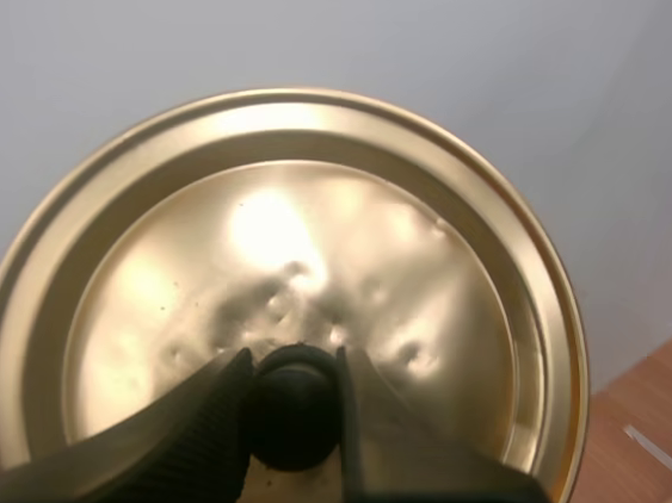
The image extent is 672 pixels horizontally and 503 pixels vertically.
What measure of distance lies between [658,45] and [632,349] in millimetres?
383

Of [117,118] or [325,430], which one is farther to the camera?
[117,118]

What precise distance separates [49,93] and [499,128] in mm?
328

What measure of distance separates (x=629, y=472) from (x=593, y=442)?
49mm

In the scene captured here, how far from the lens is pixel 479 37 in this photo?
354 mm

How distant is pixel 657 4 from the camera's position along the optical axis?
40.3 centimetres

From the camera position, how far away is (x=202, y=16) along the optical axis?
0.283 m

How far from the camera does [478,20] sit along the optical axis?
349mm

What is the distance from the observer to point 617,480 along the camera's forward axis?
1.689 ft

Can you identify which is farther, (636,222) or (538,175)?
(636,222)

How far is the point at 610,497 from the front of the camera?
0.505 m

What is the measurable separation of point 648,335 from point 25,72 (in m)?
0.715

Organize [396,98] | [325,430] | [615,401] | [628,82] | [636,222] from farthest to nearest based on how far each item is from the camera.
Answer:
[615,401] > [636,222] > [628,82] > [396,98] > [325,430]

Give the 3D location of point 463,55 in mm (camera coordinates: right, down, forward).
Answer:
(98, -151, 355)

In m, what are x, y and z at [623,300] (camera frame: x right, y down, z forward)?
(0.352, 0.061, 0.553)

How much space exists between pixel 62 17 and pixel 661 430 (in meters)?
0.696

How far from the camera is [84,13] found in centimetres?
26.2

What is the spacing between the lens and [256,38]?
0.976ft

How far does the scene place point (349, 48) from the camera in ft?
1.055

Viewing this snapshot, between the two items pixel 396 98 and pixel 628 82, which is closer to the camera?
pixel 396 98

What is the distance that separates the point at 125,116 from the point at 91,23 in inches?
2.04

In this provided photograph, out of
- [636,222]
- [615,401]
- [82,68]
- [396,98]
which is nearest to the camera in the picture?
[82,68]

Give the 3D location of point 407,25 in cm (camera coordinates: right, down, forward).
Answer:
(5.1, -16.1, 33.1)
